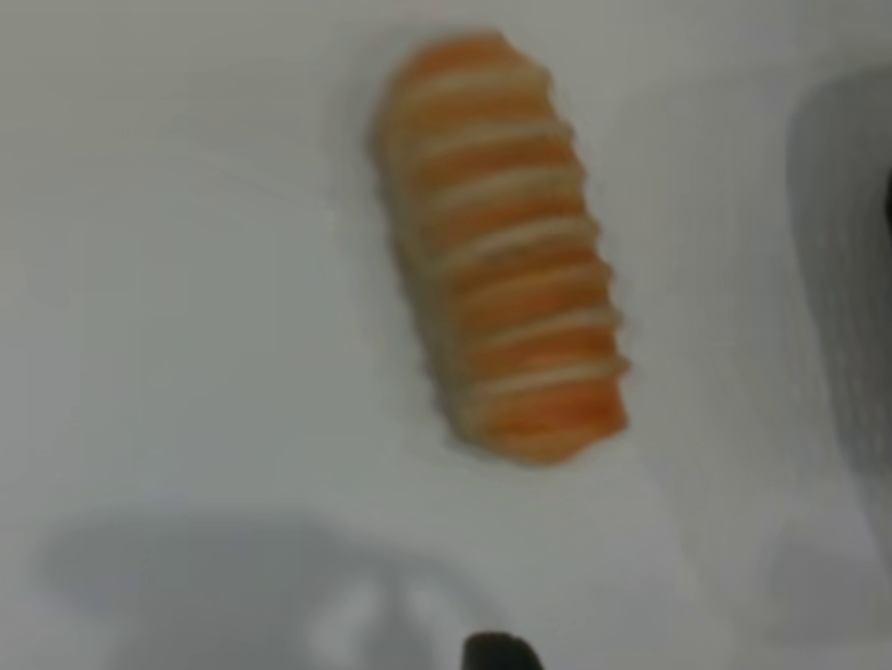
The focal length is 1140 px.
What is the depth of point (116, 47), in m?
0.409
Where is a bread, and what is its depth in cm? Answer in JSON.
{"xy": [502, 247], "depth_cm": 36.6}
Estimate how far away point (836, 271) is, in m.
0.417
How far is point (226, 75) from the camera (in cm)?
41.1
